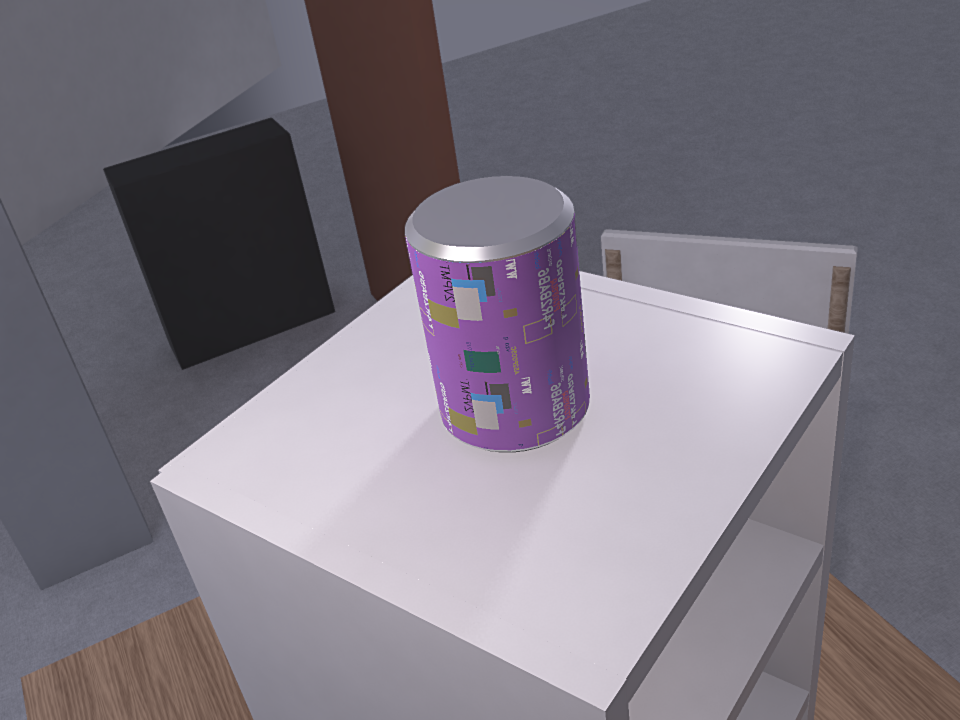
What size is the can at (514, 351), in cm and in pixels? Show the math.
Actual size: about 12.6 cm
Opposite edges: (481, 178), (533, 448)
Apparent size = sqrt((533 - 481)^2 + (448 - 178)^2) = 275 px
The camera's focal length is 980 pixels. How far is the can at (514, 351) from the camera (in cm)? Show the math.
Depth = focal length * actual size / apparent size = 980 * 12.6 / 275 = 44.9 cm
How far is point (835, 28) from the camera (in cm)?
487.0
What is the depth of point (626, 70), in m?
4.773
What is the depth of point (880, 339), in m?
2.765
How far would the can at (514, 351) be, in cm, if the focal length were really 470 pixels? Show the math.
Depth = focal length * actual size / apparent size = 470 * 12.6 / 275 = 21.5 cm
